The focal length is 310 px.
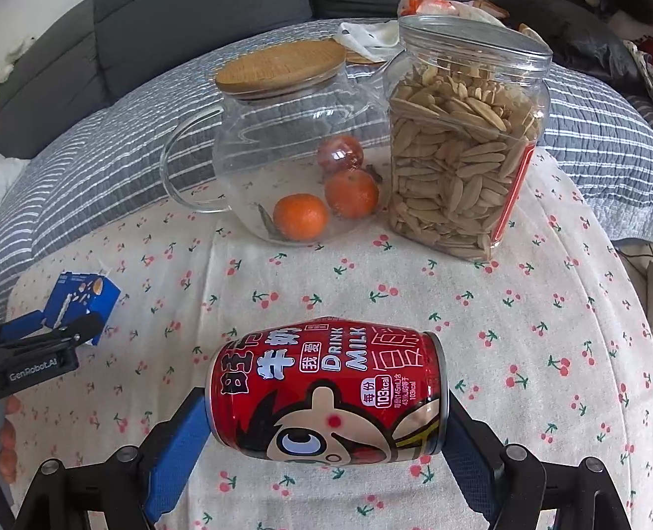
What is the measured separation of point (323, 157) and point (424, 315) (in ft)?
0.386

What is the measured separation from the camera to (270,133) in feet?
0.574

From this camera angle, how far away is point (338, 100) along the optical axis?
0.556 feet

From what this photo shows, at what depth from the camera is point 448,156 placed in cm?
15.4

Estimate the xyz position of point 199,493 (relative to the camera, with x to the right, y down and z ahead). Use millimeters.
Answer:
(-77, 133, 133)

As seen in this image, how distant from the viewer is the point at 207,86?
1.138ft

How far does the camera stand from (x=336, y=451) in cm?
8.6

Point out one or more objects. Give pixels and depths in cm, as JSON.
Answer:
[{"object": "counter", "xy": [568, 357], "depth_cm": 14.6}, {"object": "can", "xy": [328, 402], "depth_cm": 8.7}]

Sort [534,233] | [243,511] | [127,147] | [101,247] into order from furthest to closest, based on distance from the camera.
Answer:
[127,147] → [101,247] → [534,233] → [243,511]

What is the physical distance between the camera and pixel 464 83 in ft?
0.389

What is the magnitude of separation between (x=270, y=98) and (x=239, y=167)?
0.057m

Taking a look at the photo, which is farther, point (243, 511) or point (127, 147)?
point (127, 147)

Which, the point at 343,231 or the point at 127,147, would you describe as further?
the point at 127,147

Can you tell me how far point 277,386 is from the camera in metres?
0.090

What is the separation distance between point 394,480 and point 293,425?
3.46 inches

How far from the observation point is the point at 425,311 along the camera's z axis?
0.600 ft

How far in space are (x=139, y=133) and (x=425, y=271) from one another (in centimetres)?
38.1

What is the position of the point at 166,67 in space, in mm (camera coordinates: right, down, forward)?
(-381, -508, 564)
